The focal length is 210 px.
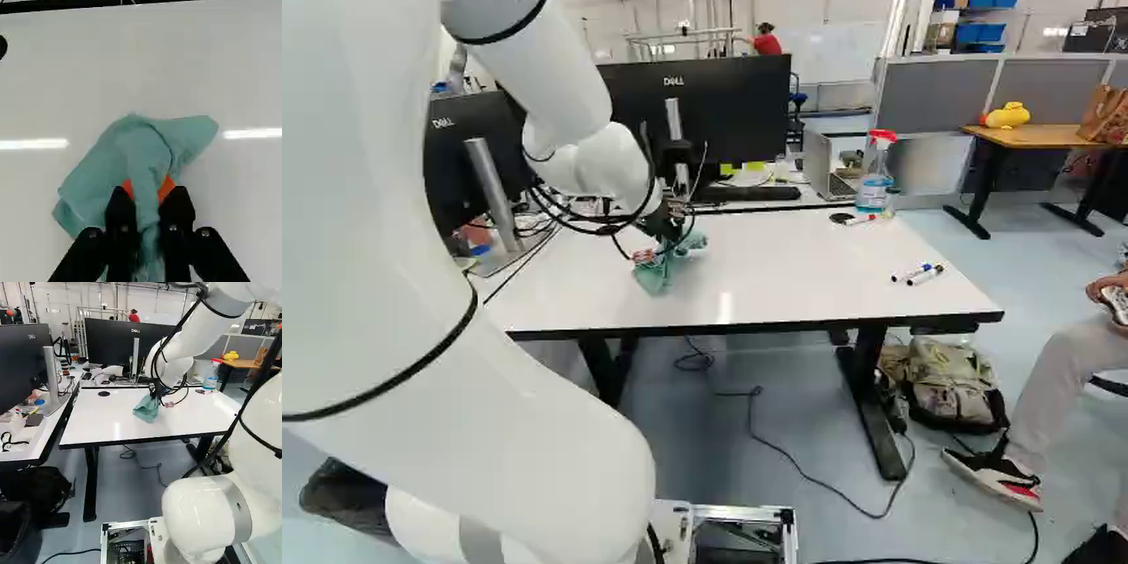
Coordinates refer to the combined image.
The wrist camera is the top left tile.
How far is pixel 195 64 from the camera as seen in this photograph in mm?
363

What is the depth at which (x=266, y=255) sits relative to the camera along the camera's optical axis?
24.8cm

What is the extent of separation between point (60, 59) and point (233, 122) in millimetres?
320

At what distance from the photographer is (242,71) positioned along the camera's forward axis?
35.3 centimetres

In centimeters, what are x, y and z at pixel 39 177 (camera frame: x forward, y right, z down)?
(30.2, -14.5, 5.3)

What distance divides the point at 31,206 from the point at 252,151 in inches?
12.64

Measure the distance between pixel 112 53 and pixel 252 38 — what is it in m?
0.259

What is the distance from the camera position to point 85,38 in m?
0.401

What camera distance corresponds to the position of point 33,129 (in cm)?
33.3

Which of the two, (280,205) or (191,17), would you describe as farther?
(191,17)

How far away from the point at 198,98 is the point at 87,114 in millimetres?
180

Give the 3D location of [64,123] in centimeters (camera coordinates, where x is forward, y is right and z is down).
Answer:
(33.4, -12.1, -2.7)

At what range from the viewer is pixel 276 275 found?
24.0 centimetres

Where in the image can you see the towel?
(128, 156)

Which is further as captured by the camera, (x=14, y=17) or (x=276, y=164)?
(x=14, y=17)

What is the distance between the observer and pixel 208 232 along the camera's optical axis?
0.397ft

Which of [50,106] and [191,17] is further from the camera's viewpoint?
[191,17]

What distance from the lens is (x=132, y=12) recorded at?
42.0 cm
